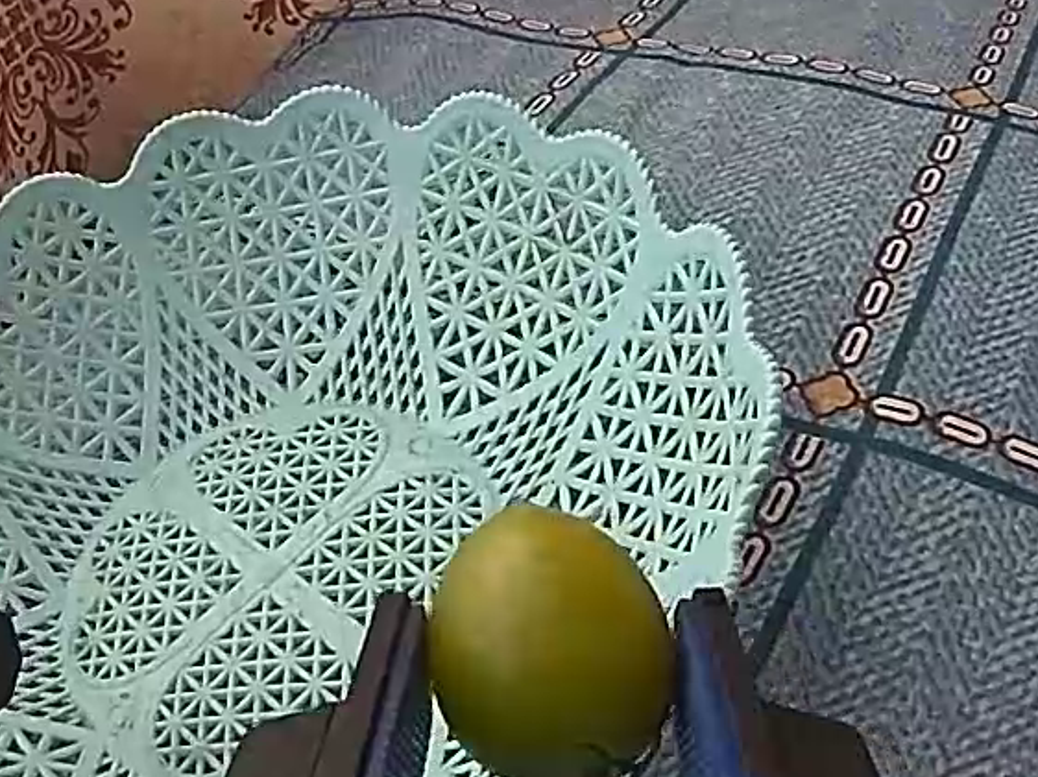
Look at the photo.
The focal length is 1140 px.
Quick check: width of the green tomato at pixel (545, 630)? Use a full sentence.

The real-world width of the green tomato at pixel (545, 630) is close to 2.7 centimetres.

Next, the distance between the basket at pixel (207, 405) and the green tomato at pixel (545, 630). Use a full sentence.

The actual distance between the basket at pixel (207, 405) and the green tomato at pixel (545, 630) is close to 19.3 centimetres.

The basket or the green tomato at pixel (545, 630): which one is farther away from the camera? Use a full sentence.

Between the basket and the green tomato at pixel (545, 630), the one lying at greater depth is the basket.

